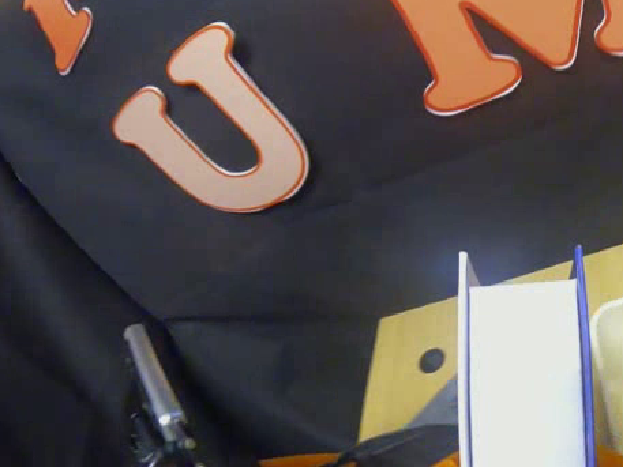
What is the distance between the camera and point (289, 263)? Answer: About 801 millimetres from the camera.
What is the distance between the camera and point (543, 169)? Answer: About 532 millimetres from the camera.
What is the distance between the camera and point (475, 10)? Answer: About 409 millimetres from the camera.
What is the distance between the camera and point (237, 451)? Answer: About 1049 millimetres from the camera.
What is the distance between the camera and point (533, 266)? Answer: About 673 millimetres from the camera.
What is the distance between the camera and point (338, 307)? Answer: About 864 millimetres from the camera.
